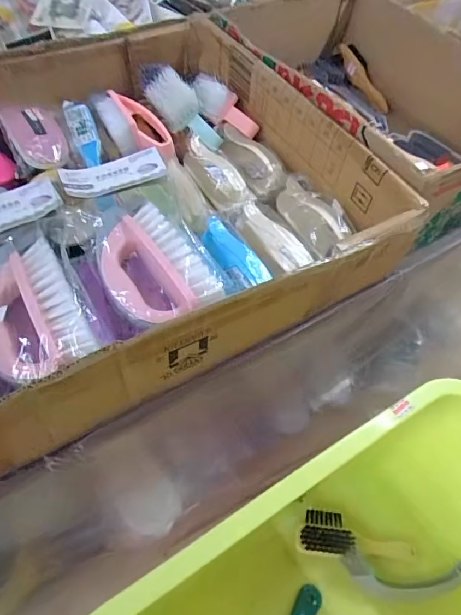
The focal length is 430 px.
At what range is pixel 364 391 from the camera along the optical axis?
3.457 feet

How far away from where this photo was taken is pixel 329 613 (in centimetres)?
57.5

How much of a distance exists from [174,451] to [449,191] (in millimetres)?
661

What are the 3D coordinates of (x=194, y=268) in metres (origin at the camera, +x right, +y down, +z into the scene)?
(-0.034, -0.037, 0.405)

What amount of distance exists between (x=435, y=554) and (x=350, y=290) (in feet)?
1.347

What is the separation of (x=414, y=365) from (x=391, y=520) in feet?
1.709

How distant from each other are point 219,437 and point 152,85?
26.29 inches

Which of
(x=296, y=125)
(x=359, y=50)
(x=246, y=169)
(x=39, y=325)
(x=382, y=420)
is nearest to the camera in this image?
(x=39, y=325)

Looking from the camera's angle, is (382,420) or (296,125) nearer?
(382,420)

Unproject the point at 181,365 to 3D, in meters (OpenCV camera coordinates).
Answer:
(-0.048, 0.057, 0.421)

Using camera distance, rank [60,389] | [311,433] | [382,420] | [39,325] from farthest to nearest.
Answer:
[311,433] > [382,420] > [39,325] > [60,389]

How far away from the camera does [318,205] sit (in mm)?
538

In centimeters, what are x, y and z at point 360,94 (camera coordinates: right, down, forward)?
(24.7, -40.3, 80.7)

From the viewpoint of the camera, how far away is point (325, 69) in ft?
2.627

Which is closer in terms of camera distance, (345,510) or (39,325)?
(39,325)

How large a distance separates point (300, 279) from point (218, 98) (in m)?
0.385

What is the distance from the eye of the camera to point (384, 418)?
445mm

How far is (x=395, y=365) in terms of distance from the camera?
3.501 feet

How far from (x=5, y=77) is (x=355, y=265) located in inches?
22.35

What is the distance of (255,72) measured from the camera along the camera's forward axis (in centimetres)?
60.0

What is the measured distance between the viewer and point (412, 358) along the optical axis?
3.503 ft

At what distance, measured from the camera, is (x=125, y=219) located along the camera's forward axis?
1.456ft

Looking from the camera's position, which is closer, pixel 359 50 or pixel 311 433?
pixel 359 50
